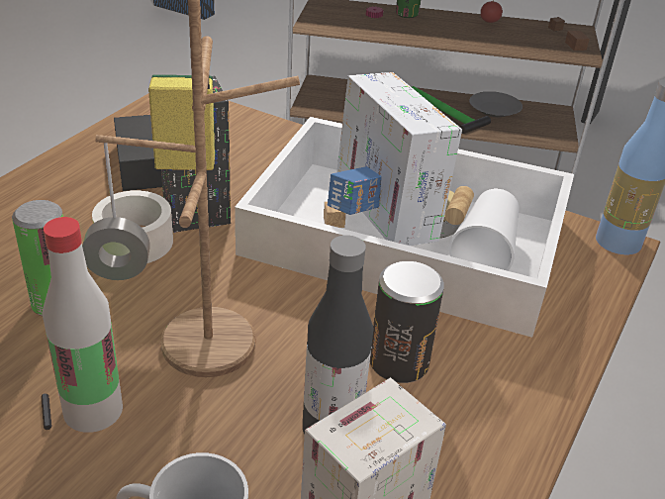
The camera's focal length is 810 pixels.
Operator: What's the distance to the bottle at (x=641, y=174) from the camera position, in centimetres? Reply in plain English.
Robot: 102.3 cm from the camera.
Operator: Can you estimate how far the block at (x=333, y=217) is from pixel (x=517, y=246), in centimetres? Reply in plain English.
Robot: Somewhere around 24.6 cm.
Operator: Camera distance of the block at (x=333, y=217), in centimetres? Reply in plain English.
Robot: Depth: 108.8 cm.
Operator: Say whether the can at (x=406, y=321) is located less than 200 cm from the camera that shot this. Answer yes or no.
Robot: Yes.
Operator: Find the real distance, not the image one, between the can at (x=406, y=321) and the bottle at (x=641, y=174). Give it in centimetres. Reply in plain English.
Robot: Estimated: 40.3 cm.
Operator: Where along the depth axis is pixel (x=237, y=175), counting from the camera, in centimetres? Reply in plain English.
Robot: About 119.5 cm.
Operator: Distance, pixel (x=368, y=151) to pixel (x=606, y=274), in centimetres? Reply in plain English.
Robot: The distance is about 34.3 cm.
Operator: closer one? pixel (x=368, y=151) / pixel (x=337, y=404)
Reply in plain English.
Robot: Looks like pixel (x=337, y=404).
